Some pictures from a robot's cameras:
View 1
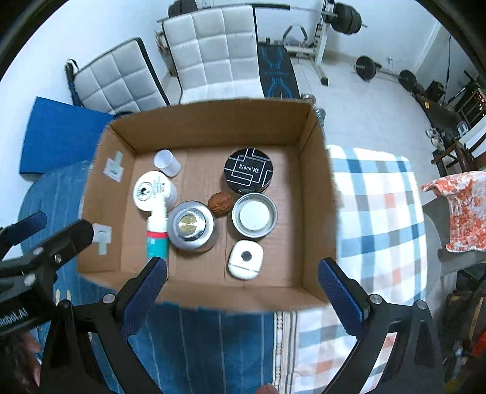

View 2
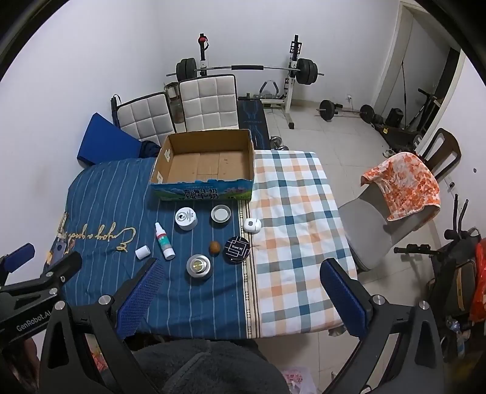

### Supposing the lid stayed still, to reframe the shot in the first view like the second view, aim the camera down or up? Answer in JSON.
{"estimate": "up"}

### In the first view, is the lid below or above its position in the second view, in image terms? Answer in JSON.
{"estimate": "above"}

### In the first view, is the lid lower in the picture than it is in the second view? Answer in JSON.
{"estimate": "no"}

